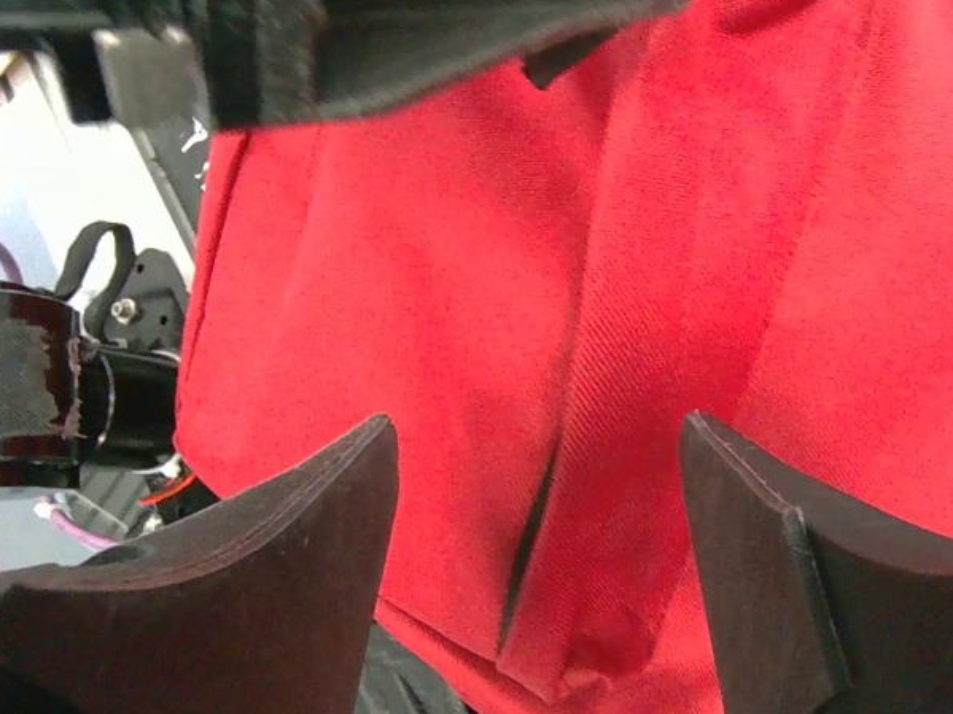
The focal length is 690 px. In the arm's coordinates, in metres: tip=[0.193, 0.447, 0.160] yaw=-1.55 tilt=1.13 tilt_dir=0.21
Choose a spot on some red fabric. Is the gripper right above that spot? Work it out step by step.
Red fabric: pixel (837, 225)
Spot straight below the gripper: (582, 436)
Gap right in the image ≈ 0.066 m
Gap up in the image ≈ 0.054 m
Image right, in the arm's axes = (cos(yaw), sin(yaw)) = (cos(-1.55), sin(-1.55)) = (0.021, -1.000)
Image up, in the arm's axes = (-sin(yaw), cos(yaw)) = (1.000, 0.021)
Move = gap right × image right + gap up × image up = 0.066 × (0.021, -1.000) + 0.054 × (1.000, 0.021) = (0.055, -0.065) m
New position = tip + move = (0.193, 0.447) + (0.055, -0.065) = (0.248, 0.382) m
Distance to move = √(0.055² + (-0.065)²) = 0.085 m
Lined up (within 0.02 m)? 0.085 ≥ 0.02, so no
